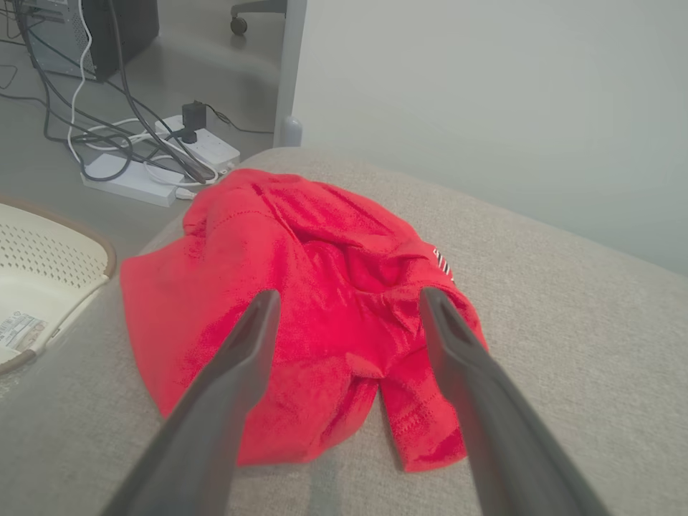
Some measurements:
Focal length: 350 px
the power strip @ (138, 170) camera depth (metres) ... 0.872
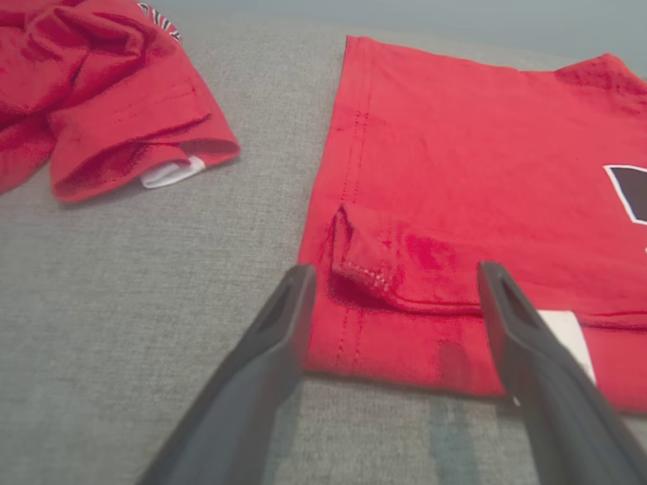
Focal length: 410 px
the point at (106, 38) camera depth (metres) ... 0.188
